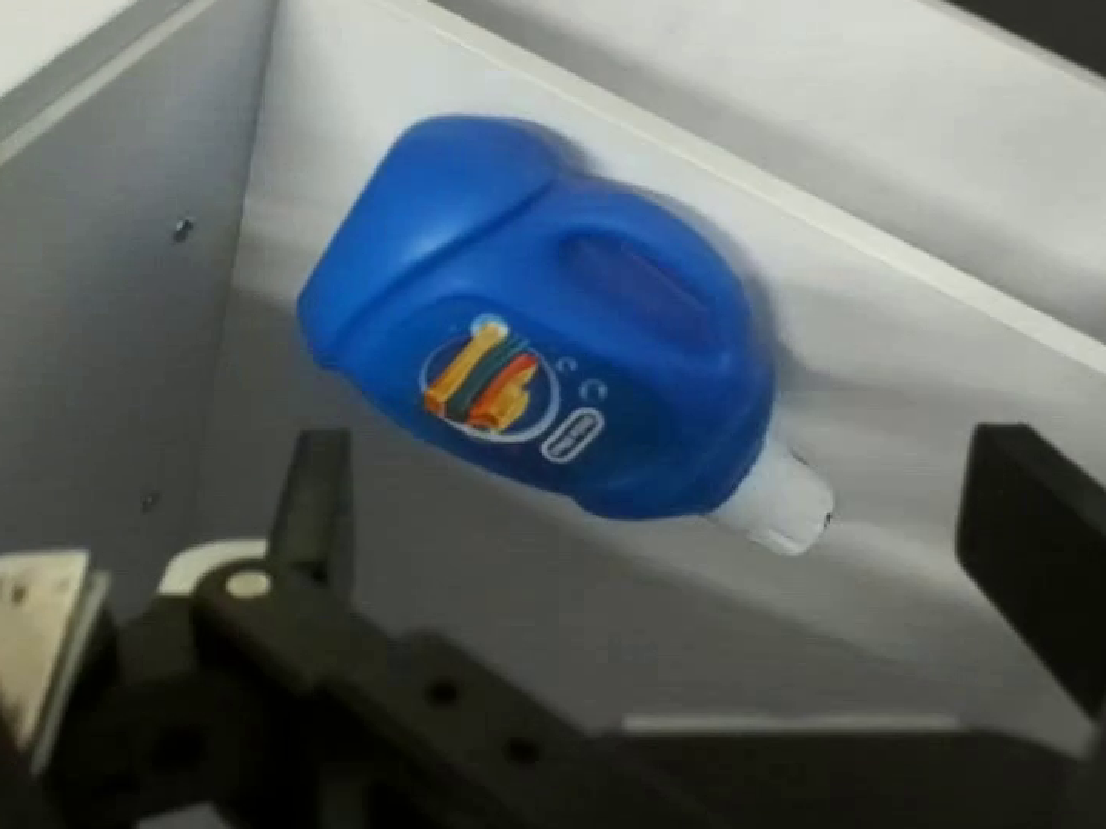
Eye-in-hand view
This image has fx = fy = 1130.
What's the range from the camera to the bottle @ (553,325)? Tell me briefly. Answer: I'd estimate 9.0 inches.
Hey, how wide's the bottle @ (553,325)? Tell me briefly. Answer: 2.7 inches or so.
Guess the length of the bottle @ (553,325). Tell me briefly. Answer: About 5.3 inches.
